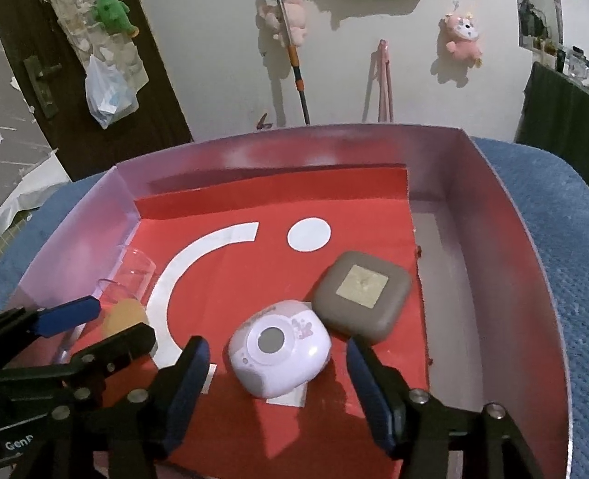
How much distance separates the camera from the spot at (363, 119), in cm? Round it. 127 centimeters.
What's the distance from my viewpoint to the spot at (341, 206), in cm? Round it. 22 centimeters.
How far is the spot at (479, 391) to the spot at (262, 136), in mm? 219 millimeters.
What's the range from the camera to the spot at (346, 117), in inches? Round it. 50 inches.
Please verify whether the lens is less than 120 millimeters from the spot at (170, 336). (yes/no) No.
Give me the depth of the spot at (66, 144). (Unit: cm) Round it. 69 centimeters.
